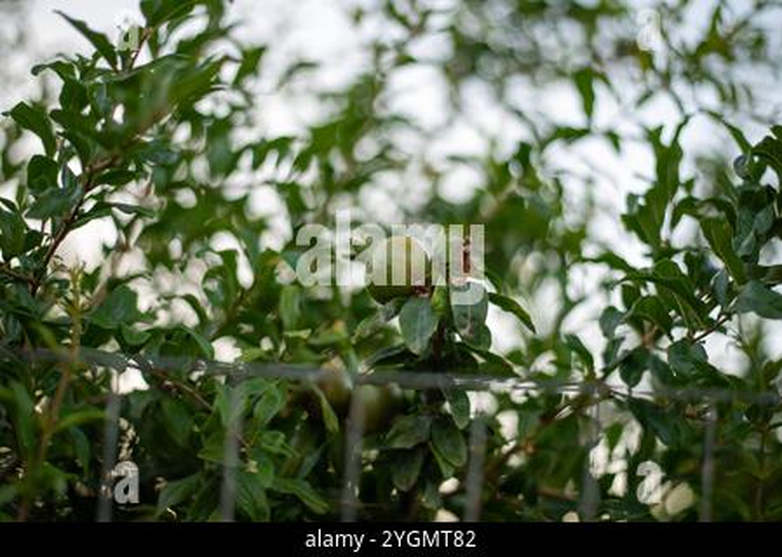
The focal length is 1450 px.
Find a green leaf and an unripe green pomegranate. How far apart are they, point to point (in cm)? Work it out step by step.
Green leaf: at (723, 246), depth ≈ 100.6 cm
Unripe green pomegranate: at (394, 267), depth ≈ 100.1 cm
Offset across the image ≈ 23.0 cm
Depth offset = 100.6 − 100.1 = 0.5 cm
Straight-line distance = √(offset across the image² + depth offset²) = √(23.0² + 0.5²) = 23.0 cm
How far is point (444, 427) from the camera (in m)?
1.044
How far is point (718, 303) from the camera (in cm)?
102.9
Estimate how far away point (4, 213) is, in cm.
96.6
